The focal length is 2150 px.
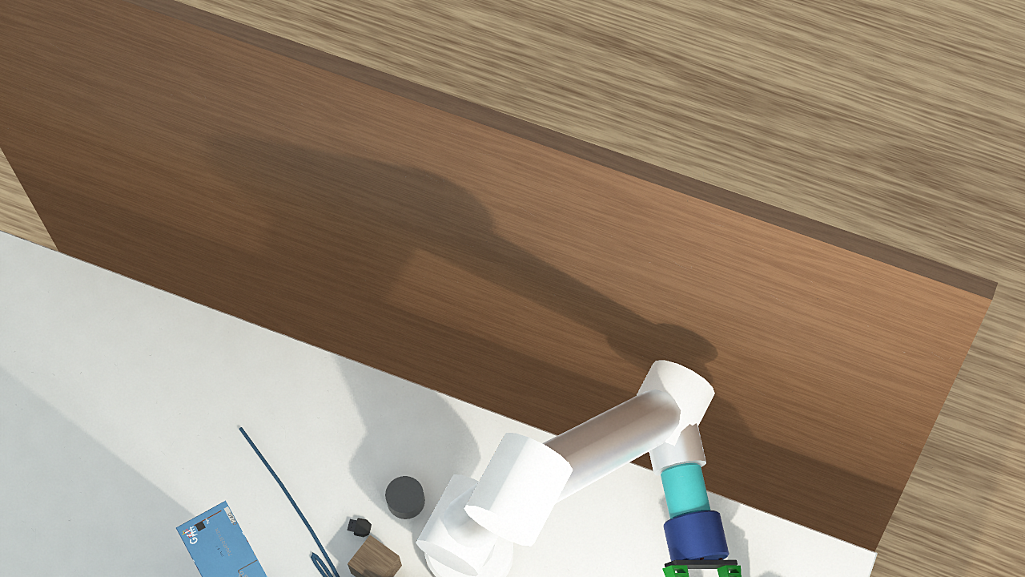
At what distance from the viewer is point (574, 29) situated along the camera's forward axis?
11.910 ft

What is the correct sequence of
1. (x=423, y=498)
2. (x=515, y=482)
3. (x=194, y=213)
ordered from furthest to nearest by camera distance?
(x=194, y=213) > (x=423, y=498) > (x=515, y=482)

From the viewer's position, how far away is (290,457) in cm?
261.3

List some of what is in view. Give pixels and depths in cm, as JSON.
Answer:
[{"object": "plug", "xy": [359, 527], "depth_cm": 256.7}, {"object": "cap", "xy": [405, 497], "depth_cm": 256.2}]

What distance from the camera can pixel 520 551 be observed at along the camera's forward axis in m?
2.560

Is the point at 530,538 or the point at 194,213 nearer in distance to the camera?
the point at 530,538

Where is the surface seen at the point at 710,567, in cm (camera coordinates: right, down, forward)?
(22.6, 31.9, 245.4)

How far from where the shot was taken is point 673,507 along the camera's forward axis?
8.016 ft

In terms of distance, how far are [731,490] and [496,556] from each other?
0.591 meters

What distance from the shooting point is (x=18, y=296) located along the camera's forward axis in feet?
8.878

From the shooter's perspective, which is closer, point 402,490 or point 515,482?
point 515,482

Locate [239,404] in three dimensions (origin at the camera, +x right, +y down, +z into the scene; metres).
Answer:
(-0.336, 0.142, 2.642)

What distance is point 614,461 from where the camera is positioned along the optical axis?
2.321 meters

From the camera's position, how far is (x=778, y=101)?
356.7 centimetres

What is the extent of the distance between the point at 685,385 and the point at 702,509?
0.470 feet

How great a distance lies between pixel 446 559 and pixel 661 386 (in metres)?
0.315

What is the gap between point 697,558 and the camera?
2418 mm

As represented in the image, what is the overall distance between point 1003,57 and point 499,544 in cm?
151.2
